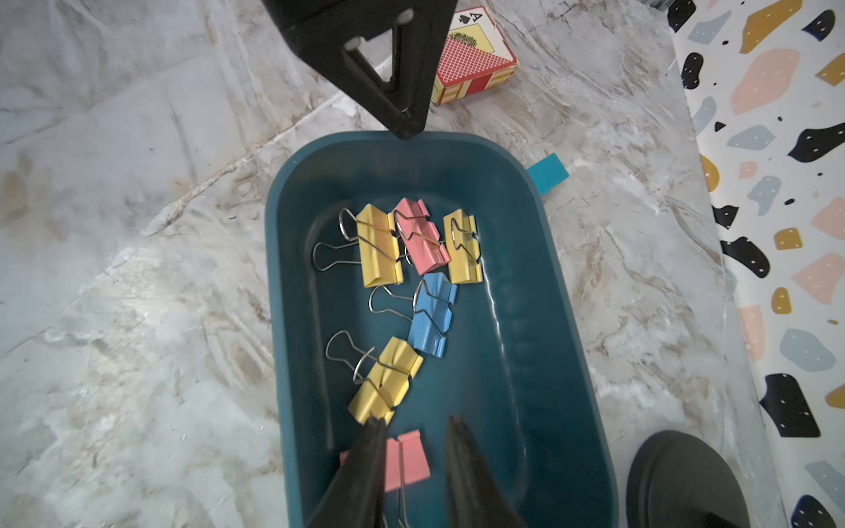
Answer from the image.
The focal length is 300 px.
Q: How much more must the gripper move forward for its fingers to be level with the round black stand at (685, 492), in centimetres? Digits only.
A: 7.0
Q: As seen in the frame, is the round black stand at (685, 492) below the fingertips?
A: Yes.
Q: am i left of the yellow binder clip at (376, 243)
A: No.
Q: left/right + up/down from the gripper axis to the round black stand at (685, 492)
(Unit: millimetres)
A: 207 right / 164 down
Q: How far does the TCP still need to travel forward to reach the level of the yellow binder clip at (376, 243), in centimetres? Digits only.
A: 12.1
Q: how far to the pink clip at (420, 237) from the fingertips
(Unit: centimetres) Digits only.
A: 13.3
